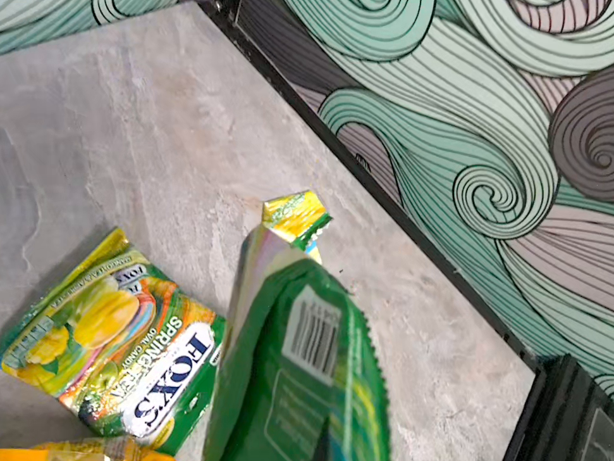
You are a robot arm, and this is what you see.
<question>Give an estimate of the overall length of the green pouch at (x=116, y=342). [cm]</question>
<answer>16.4</answer>
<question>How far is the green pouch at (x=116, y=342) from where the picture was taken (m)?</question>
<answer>0.358</answer>
